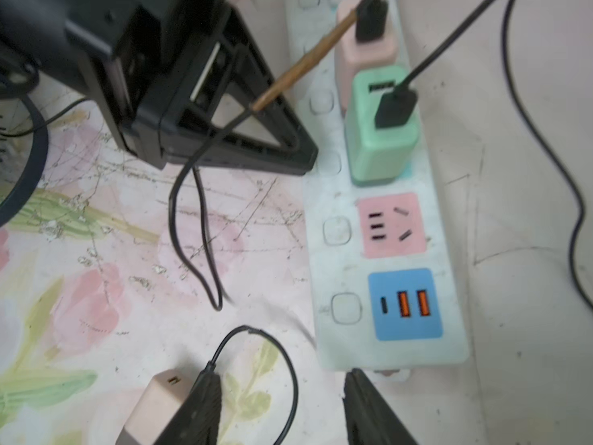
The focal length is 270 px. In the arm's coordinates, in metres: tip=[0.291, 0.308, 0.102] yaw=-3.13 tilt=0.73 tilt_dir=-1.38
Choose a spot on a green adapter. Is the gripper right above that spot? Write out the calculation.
Green adapter: pixel (381, 132)
Spot straight below the gripper: (302, 349)
Gap right in the picture: about 0.044 m
Gap up in the picture: about 0.097 m
Picture right, in the arm's axes = (cos(yaw), sin(yaw)) = (cos(-3.13), sin(-3.13)) = (-1.000, -0.012)
Picture up, in the arm's axes = (-sin(yaw), cos(yaw)) = (0.012, -1.000)
Move = gap right * picture right + gap up * picture up = 0.044 * (-1.000, -0.012) + 0.097 * (0.012, -1.000) = (-0.043, -0.098) m
New position = tip + move = (0.291, 0.308) + (-0.043, -0.098) = (0.248, 0.210) m
Distance to move = sqrt((-0.043)^2 + (-0.098)^2) = 0.107 m
Lined up (within 0.02 m)? 0.107 >= 0.02, so no
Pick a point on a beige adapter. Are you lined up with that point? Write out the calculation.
Beige adapter: pixel (152, 413)
Spot straight below the gripper: (302, 349)
Gap right in the picture: about -0.092 m
Gap up in the picture: about -0.034 m
Picture right, in the arm's axes = (cos(yaw), sin(yaw)) = (cos(-3.13), sin(-3.13)) = (-1.000, -0.012)
Picture up, in the arm's axes = (-sin(yaw), cos(yaw)) = (0.012, -1.000)
Move = gap right * picture right + gap up * picture up = -0.092 * (-1.000, -0.012) + (-0.034) * (0.012, -1.000) = (0.092, 0.035) m
New position = tip + move = (0.291, 0.308) + (0.092, 0.035) = (0.383, 0.343) m
Distance to move = sqrt(0.092^2 + 0.035^2) = 0.098 m
Lined up (within 0.02 m)? 0.098 >= 0.02, so no
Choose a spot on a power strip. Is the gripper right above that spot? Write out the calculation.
Power strip: pixel (390, 262)
Spot straight below the gripper: (302, 349)
Gap right in the picture: about 0.054 m
Gap up in the picture: about 0.049 m
Picture right, in the arm's axes = (cos(yaw), sin(yaw)) = (cos(-3.13), sin(-3.13)) = (-1.000, -0.012)
Picture up, in the arm's axes = (-sin(yaw), cos(yaw)) = (0.012, -1.000)
Move = gap right * picture right + gap up * picture up = 0.054 * (-1.000, -0.012) + 0.049 * (0.012, -1.000) = (-0.053, -0.050) m
New position = tip + move = (0.291, 0.308) + (-0.053, -0.050) = (0.238, 0.258) m
Distance to move = sqrt((-0.053)^2 + (-0.050)^2) = 0.073 m
Lined up (within 0.02 m)? 0.073 >= 0.02, so no
